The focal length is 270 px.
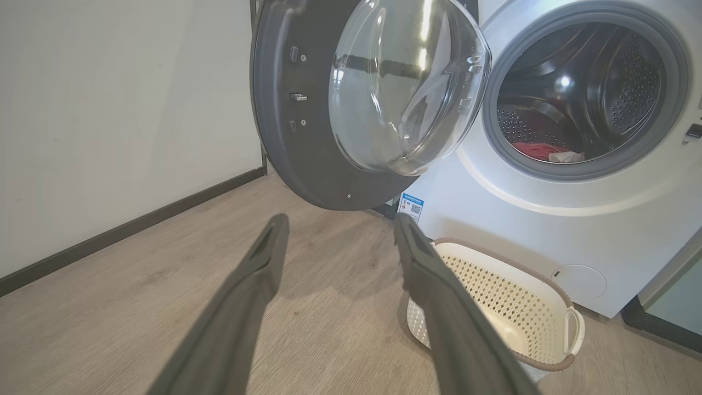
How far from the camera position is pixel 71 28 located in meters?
0.572

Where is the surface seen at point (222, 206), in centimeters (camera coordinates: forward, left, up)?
(101.7, 47.6, -6.8)

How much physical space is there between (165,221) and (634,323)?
141.0 cm

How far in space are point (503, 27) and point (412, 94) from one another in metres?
0.286

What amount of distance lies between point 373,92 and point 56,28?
0.731m

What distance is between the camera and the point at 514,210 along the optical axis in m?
0.674

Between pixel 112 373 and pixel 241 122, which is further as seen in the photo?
pixel 241 122

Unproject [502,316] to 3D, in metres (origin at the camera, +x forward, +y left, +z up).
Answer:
(0.644, -0.373, -0.310)

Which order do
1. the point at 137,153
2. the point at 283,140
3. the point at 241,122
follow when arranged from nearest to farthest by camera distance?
the point at 283,140, the point at 137,153, the point at 241,122

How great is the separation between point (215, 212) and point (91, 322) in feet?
1.518

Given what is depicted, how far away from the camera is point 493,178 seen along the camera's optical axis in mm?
684

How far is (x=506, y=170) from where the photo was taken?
0.661 m

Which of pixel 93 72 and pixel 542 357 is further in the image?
pixel 93 72

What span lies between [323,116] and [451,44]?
0.252 meters

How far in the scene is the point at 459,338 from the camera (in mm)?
60

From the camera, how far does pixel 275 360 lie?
21.46 inches

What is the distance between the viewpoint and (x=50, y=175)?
0.650 m

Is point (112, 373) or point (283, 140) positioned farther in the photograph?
point (112, 373)

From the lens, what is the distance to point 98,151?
0.713 metres

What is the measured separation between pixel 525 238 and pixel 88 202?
119.6 centimetres

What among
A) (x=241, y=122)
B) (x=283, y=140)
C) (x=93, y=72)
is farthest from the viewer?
(x=241, y=122)

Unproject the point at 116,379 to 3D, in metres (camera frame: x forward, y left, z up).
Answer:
(0.498, 0.454, -0.375)

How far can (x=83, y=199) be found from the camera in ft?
2.388
